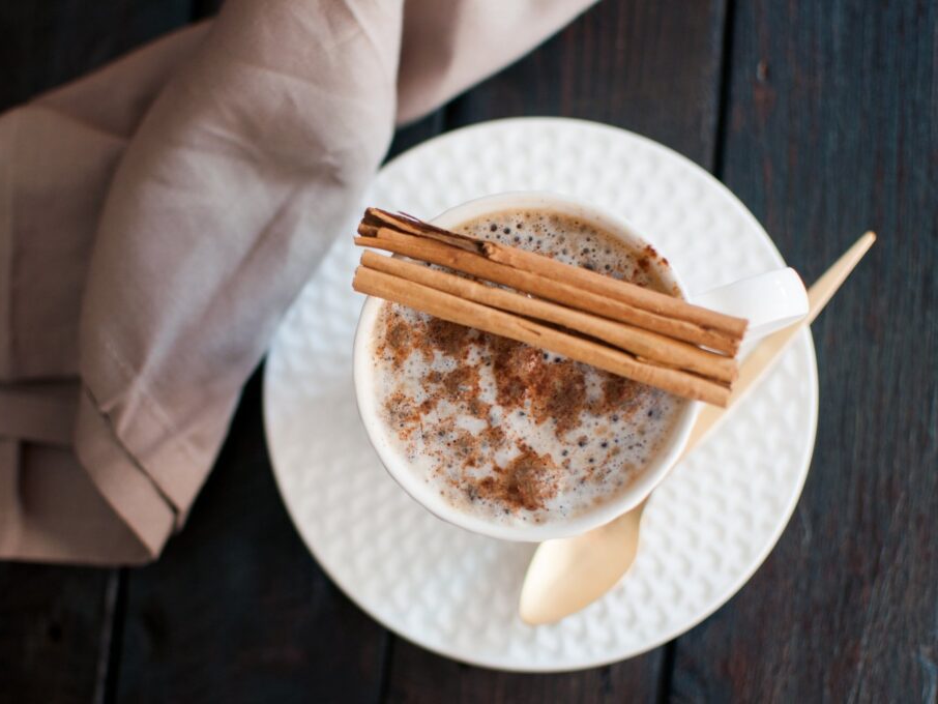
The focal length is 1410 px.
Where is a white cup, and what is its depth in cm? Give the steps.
Pixel: (734, 300)
Endpoints: (378, 452), (792, 271)
Span in pixels = √((792 − 378)² + (452 − 271)²) = 452 px
Real span ≈ 11.2 cm
Distance = focal length × real span / span in pixels = 1410 × 11.2 / 452 = 34.9 cm
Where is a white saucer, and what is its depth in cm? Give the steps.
Pixel: (489, 573)
Endpoints: (404, 636), (697, 166)
Span in pixels = √((697 − 404)² + (636 − 166)²) = 554 px
Real span ≈ 15.3 cm
Distance = focal length × real span / span in pixels = 1410 × 15.3 / 554 = 38.9 cm
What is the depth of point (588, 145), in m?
0.39
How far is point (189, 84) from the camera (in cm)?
38.9
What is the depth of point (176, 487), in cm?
40.8
